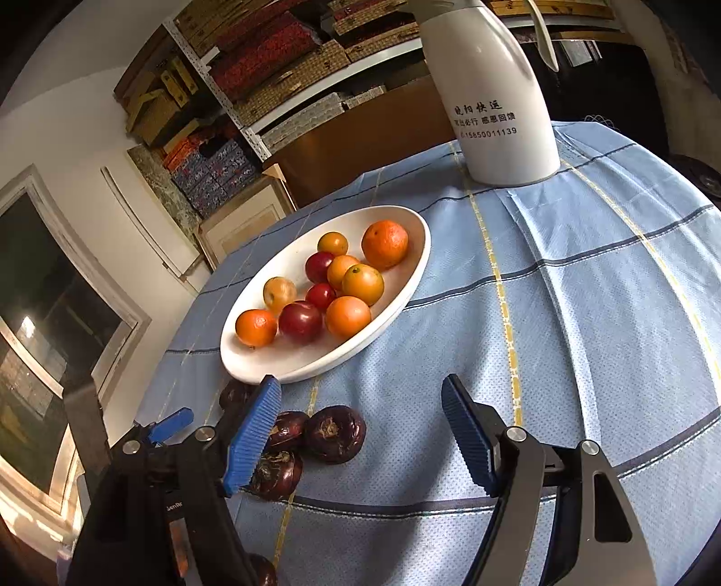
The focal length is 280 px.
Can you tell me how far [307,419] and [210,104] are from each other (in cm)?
167.3

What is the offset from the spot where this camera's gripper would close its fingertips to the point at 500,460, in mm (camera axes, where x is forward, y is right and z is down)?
(-63, 40, 9)

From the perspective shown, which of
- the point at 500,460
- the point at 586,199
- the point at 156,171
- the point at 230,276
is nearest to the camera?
the point at 500,460

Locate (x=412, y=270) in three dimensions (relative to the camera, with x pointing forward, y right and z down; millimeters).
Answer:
(241, 44, -33)

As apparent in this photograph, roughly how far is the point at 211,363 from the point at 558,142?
628 millimetres

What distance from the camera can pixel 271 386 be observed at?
0.349 ft

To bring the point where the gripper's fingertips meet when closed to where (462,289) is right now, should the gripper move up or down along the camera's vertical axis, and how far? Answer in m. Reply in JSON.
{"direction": "up", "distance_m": 0.052}

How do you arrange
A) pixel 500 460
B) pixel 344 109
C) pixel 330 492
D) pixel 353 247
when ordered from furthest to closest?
pixel 344 109 > pixel 353 247 > pixel 330 492 > pixel 500 460

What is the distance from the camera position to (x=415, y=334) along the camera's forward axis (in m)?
0.213

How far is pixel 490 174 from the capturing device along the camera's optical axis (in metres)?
0.298

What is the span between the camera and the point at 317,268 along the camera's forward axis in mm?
290

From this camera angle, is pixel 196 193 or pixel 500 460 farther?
pixel 196 193

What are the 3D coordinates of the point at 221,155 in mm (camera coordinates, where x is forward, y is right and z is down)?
(1139, -730, -780)

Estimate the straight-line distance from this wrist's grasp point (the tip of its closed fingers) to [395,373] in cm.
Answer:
7.4

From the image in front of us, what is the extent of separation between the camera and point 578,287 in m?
0.160

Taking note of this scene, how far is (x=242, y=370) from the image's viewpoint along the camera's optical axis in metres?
0.240

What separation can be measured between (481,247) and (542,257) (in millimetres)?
63

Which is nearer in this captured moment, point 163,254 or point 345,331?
point 345,331

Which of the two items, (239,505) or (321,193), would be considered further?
(321,193)

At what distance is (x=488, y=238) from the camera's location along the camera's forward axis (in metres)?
0.246

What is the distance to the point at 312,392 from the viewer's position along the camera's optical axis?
22.3 cm

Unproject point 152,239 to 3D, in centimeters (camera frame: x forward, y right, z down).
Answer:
(112.1, -110.6, -35.9)

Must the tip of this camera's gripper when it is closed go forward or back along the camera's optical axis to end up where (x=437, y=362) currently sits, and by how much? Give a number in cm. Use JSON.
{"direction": "forward", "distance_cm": 5.7}

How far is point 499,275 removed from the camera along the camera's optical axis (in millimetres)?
209

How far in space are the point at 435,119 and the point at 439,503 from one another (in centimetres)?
113.9

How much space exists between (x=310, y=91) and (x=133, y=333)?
4.471 feet

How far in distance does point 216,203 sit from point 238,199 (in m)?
0.288
